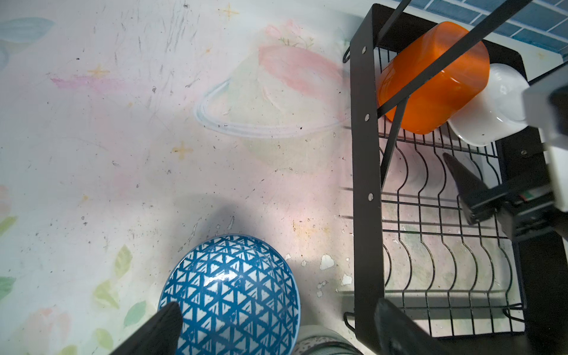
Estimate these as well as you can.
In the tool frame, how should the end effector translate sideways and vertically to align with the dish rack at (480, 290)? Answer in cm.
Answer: Move the gripper 30.5 cm right and 17.1 cm down.
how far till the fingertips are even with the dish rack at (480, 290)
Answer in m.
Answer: About 0.140 m, forward only.
